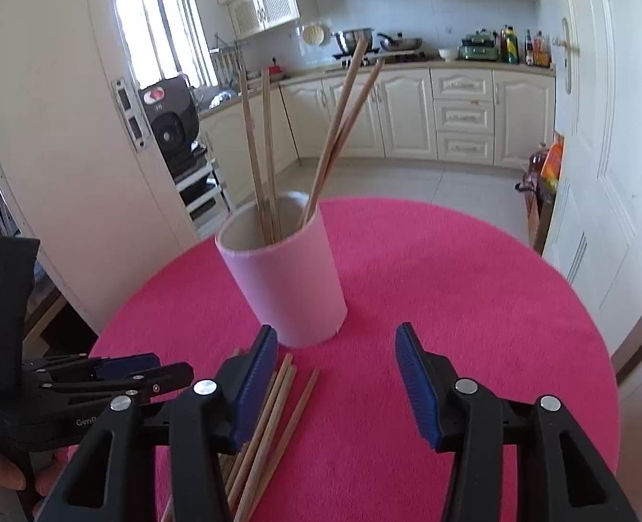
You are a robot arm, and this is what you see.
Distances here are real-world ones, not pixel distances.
The spot at <209, 135> and the spot at <375, 140> sit about 47.9 inches from each other.
Measured from the camera, the spot at <209, 135> is 68.1 inches away.
Comparing the spot at <375, 140> with the spot at <349, 448>, the object at greater depth is the spot at <375, 140>.
The spot at <376, 353> and the spot at <349, 448> sit about 3.2 inches from each other.
The spot at <278, 125> sits 89.4 inches from the camera.
Of the spot at <338, 331> and the spot at <180, 321>, the camera is farther from the spot at <180, 321>.
The spot at <376, 353> lies at roughly 9.1 inches from the camera.
